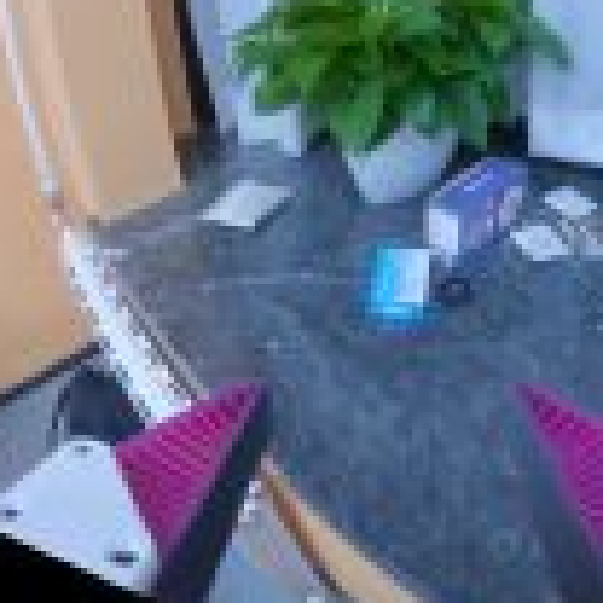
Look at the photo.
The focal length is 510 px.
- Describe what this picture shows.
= A gripper with magenta ridged fingers is above a dark gray tabletop holding a potted plant, a purple box, a blue and white box, a small black round object and several flat packets.
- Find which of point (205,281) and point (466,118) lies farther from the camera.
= point (205,281)
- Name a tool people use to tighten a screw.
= A screwdriver
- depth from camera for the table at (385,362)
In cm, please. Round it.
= 60
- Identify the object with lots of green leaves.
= It is a leafy plant in a white pot.
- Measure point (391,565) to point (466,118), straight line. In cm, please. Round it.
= 57
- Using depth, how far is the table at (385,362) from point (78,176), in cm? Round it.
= 72
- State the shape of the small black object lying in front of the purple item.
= The small black object is round.
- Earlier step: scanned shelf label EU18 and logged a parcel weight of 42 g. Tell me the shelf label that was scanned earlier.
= EU18
